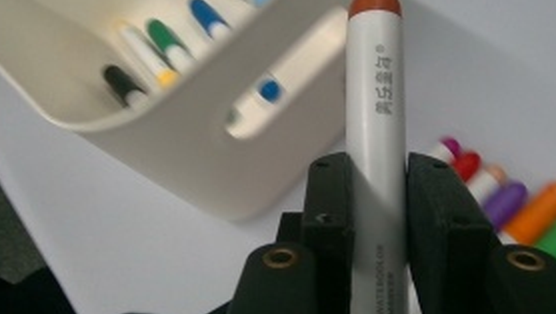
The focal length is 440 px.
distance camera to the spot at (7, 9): 333 mm.
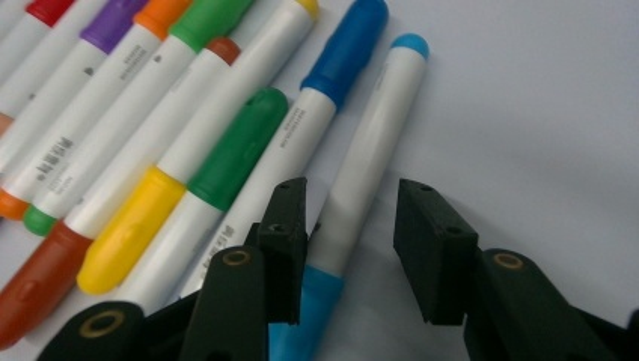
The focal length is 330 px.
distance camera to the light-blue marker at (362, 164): 111 mm.
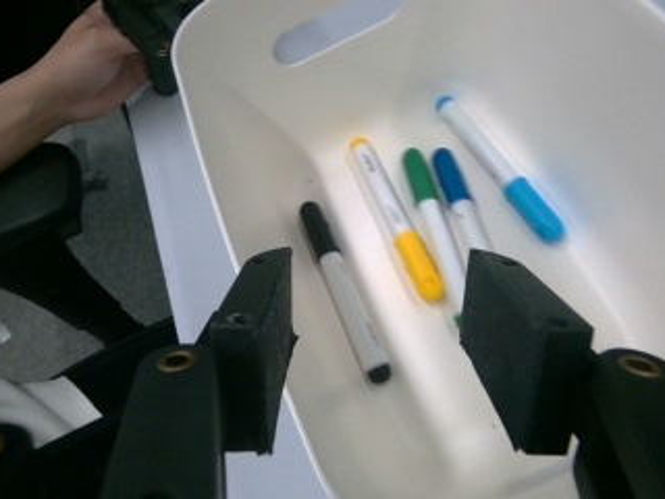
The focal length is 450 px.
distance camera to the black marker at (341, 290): 287 mm.
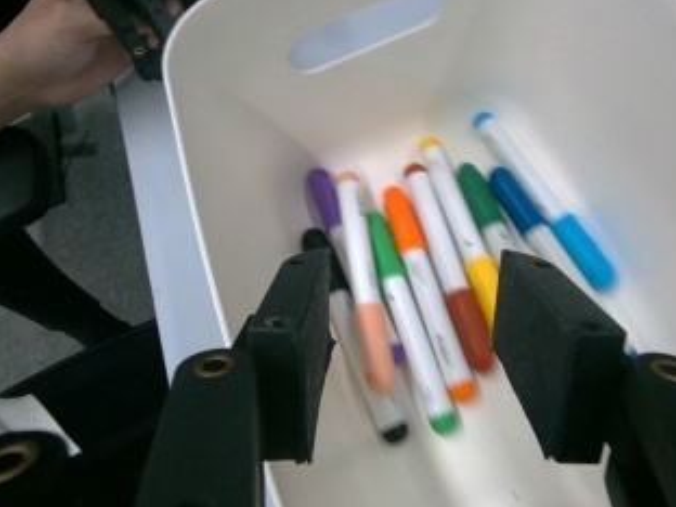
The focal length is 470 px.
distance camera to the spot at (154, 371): 440 mm.
